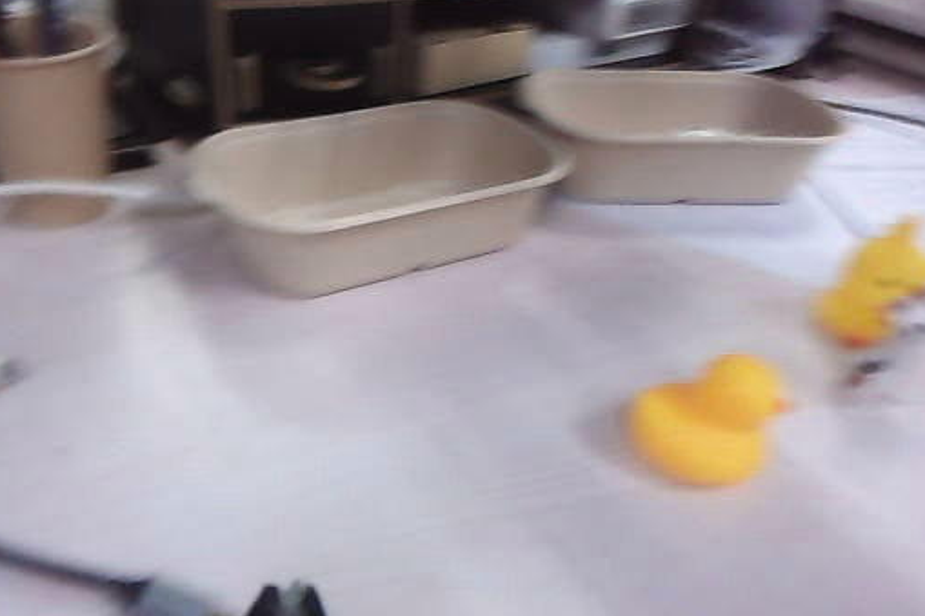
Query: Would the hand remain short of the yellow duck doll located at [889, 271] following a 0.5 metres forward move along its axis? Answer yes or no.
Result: no
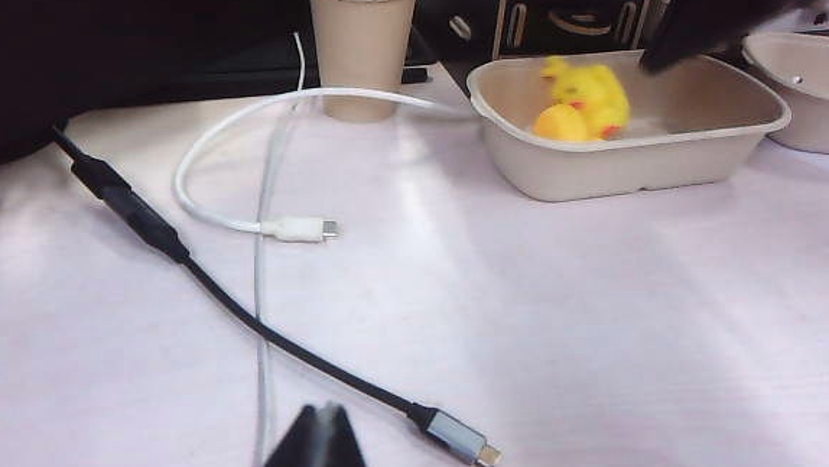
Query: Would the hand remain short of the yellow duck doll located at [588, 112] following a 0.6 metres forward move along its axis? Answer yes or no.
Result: no
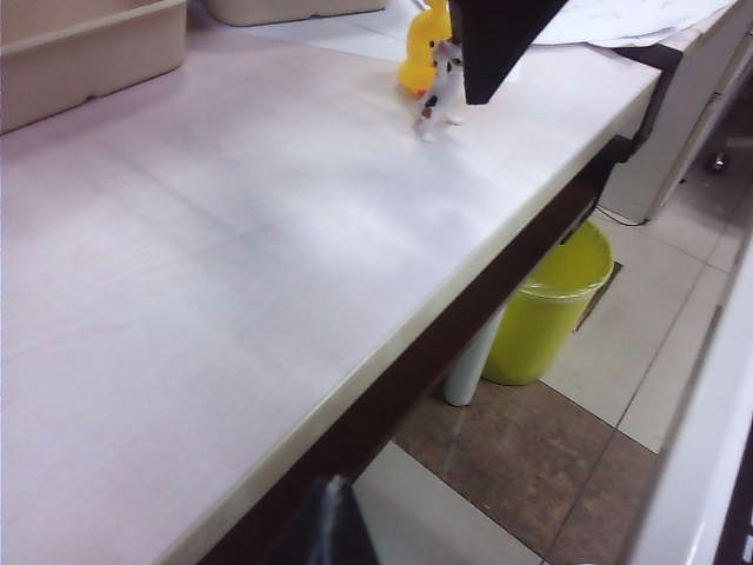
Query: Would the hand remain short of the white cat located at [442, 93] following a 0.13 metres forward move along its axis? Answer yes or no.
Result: yes
